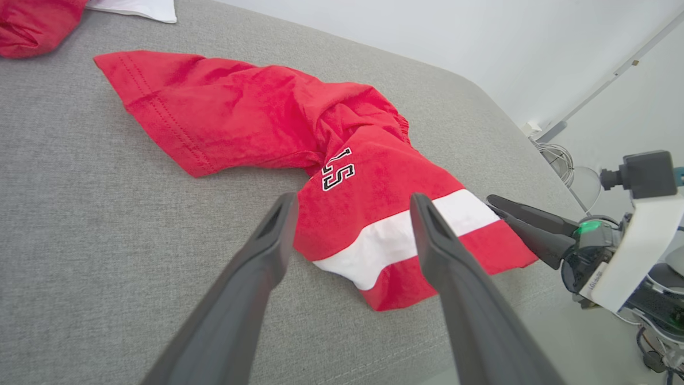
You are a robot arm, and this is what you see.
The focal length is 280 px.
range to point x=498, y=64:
83.8 cm
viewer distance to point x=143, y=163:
18.7 cm
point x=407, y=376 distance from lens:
22.3 cm
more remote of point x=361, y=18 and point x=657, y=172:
point x=361, y=18
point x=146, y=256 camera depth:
16.3 cm
